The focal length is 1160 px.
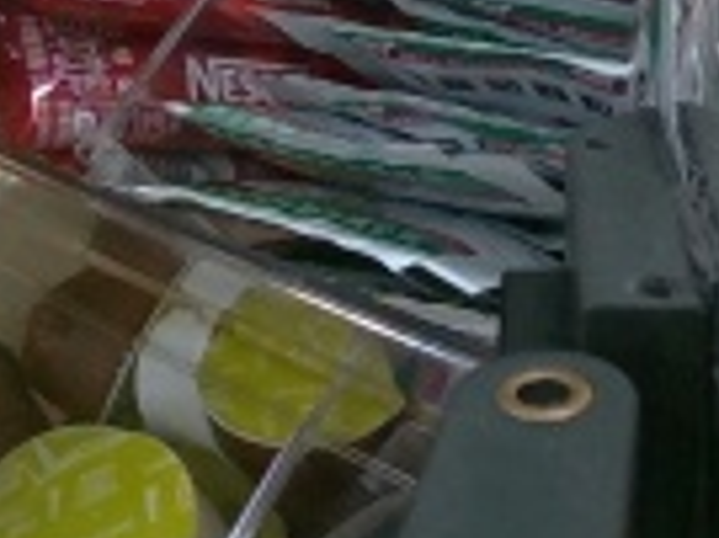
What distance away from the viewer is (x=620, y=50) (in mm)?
187

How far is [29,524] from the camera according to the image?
29.4 cm

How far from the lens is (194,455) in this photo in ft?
1.031

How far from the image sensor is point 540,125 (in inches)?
7.11

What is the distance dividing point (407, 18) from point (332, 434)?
119 mm

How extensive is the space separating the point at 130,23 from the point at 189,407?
0.141 meters

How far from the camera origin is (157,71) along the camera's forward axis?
204 mm

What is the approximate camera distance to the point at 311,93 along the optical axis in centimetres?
20.2

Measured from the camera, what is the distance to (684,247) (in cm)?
8.7

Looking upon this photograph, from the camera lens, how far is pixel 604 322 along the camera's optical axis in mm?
79

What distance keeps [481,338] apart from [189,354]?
182 millimetres

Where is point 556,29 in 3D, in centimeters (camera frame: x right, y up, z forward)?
(3.4, 4.2, 19.7)

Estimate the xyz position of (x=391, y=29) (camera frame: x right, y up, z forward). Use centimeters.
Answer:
(0.6, 4.3, 20.6)

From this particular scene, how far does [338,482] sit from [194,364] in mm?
56

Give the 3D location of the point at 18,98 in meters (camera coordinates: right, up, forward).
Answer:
(-0.053, 0.028, 0.195)

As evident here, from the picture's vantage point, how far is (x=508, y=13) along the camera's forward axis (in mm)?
202
